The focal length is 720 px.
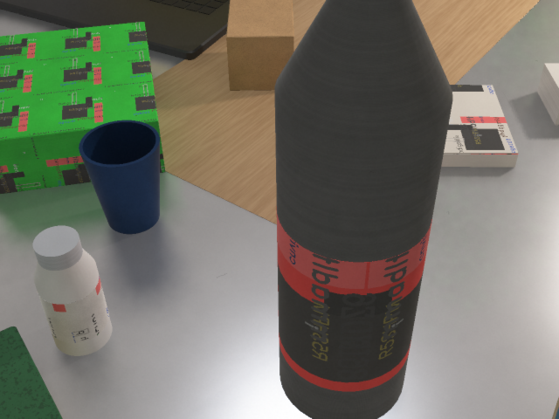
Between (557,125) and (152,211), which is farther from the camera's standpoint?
(557,125)

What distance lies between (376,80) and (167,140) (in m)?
0.435

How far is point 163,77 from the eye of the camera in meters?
0.816

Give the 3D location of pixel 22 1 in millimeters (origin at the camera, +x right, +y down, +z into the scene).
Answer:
(-337, -273, 941)

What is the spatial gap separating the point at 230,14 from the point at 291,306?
457mm

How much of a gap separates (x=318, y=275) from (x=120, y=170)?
0.236m

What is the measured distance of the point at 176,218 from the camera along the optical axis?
63.5cm

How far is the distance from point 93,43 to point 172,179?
191 millimetres

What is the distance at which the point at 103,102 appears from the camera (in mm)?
668

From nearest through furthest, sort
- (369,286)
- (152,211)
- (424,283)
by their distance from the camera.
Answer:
(369,286) → (424,283) → (152,211)

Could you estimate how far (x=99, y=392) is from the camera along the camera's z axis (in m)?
0.499

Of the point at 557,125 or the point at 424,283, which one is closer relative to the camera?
the point at 424,283

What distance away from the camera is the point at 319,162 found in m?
0.340

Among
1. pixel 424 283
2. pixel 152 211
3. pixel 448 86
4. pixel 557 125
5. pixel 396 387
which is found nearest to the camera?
pixel 448 86

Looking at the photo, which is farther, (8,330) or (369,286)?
(8,330)

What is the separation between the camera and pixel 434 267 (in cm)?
58.6

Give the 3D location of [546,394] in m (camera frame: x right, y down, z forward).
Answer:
(0.184, 0.127, 0.494)

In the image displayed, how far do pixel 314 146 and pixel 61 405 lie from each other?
0.280 m

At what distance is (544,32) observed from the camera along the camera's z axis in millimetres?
887

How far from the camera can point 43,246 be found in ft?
1.547

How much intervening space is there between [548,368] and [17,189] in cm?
47.7

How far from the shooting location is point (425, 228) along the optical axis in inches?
15.14

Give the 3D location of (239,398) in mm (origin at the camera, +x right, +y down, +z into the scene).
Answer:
(-27, 130, 494)
